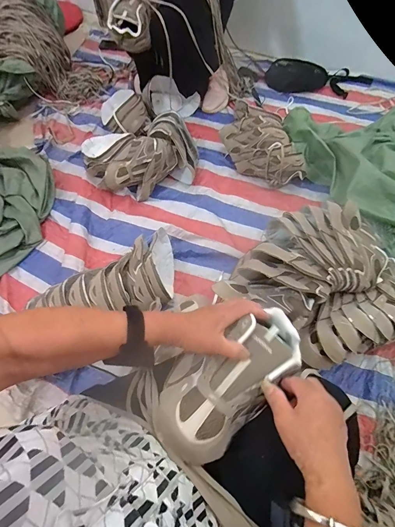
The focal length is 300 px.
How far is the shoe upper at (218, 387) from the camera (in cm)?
40.8
